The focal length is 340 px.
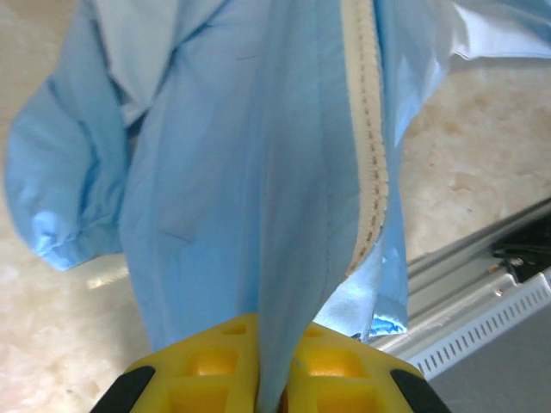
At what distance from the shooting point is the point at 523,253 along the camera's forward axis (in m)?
0.479

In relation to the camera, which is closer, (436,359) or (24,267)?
(24,267)

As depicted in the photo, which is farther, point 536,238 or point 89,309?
point 536,238

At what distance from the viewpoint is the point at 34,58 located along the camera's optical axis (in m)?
0.386

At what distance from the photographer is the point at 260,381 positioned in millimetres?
62

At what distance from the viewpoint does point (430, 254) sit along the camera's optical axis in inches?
18.29

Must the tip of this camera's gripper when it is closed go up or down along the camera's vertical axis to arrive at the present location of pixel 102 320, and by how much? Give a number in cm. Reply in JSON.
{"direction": "down", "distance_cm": 9.1}

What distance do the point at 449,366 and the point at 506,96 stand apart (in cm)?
41.0

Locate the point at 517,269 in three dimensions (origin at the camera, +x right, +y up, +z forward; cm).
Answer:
(35.6, -8.7, 48.0)

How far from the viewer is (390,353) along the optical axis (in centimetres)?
43.9

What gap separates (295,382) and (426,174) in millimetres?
474

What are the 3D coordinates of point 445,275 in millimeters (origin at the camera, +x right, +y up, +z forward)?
(244, -92, 466)

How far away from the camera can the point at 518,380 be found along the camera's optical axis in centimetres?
47.3

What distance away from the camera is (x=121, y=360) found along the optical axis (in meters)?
0.377

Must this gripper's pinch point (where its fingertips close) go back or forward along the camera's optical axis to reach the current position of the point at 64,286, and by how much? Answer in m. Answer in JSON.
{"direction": "forward", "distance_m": 0.279}

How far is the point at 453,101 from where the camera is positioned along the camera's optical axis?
495mm

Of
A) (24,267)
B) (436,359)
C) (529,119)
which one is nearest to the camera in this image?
(24,267)

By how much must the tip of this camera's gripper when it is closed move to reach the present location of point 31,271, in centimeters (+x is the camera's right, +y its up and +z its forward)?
(-26.3, -3.4, 27.4)

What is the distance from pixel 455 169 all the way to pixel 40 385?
584 millimetres

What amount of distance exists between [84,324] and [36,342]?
0.050m

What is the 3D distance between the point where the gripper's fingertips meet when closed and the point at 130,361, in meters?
0.354

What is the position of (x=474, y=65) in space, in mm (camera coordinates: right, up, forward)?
(311, 218, 509)

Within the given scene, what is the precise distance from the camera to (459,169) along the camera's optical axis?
487 mm

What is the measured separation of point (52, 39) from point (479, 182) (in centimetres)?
59.3

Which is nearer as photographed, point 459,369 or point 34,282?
point 34,282

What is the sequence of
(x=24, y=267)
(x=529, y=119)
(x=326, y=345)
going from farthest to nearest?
(x=529, y=119), (x=24, y=267), (x=326, y=345)

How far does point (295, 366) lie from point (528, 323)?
57.6cm
